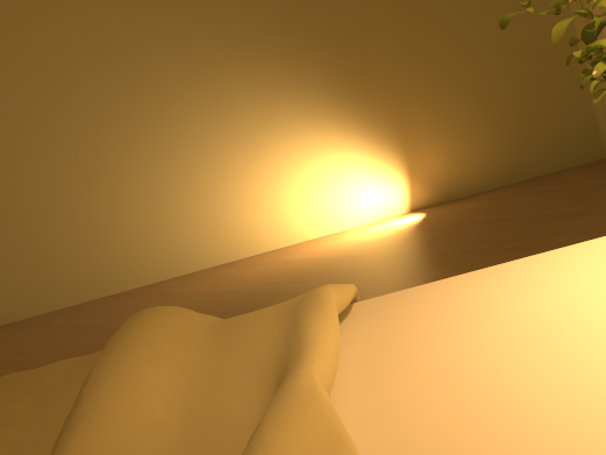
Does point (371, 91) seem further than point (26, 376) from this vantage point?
Yes

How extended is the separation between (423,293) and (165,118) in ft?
9.92

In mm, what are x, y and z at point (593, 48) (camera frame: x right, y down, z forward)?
(648, -399, 2394)

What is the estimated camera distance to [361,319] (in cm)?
188

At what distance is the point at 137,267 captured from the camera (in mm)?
4886

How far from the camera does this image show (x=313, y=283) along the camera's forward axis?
397cm

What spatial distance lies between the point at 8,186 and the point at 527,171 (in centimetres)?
241

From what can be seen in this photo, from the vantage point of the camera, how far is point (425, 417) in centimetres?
135

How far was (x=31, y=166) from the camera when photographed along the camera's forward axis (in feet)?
15.8

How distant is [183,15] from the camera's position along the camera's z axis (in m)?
4.67

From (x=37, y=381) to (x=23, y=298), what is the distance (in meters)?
3.12

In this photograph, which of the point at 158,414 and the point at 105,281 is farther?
the point at 105,281

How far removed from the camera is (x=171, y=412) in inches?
58.9

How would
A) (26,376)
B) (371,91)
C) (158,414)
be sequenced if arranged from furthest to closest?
(371,91)
(26,376)
(158,414)

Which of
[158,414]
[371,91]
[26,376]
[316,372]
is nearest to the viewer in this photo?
[316,372]

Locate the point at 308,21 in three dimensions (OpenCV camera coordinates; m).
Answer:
(0.02, -0.92, 4.68)

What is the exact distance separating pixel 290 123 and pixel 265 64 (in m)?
0.29

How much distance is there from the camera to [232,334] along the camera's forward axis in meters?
1.88

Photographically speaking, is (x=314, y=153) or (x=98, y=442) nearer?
(x=98, y=442)

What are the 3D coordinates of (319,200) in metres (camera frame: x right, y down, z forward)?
(0.07, -0.12, 4.82)

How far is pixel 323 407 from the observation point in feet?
3.79

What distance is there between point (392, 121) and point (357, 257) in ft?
2.75

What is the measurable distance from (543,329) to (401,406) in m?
0.28
